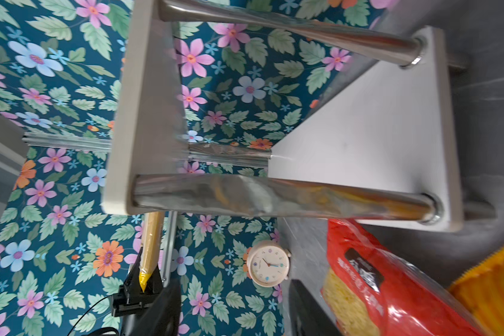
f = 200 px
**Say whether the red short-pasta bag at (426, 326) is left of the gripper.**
Nope

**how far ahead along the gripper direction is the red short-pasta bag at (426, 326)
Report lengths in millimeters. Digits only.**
47

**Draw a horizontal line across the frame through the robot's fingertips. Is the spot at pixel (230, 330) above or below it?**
Below

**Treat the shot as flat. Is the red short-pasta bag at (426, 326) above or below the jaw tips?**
Below

